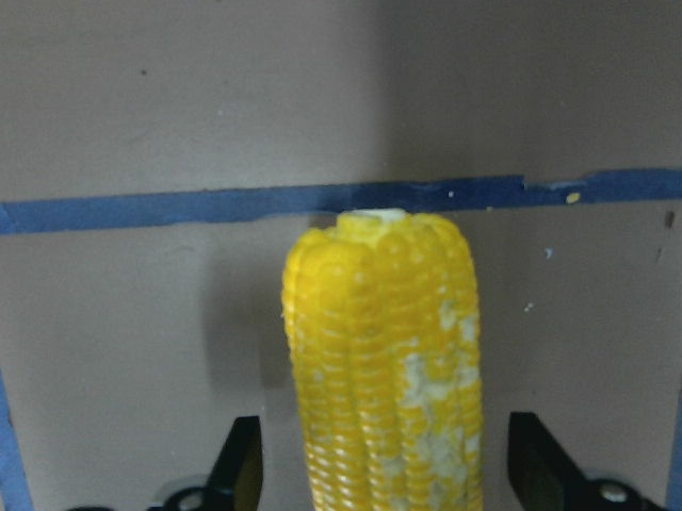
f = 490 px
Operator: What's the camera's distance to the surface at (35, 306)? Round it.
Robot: 16 centimeters
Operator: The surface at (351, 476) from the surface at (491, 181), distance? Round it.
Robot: 9 centimeters
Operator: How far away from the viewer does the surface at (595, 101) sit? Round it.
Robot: 15 centimeters
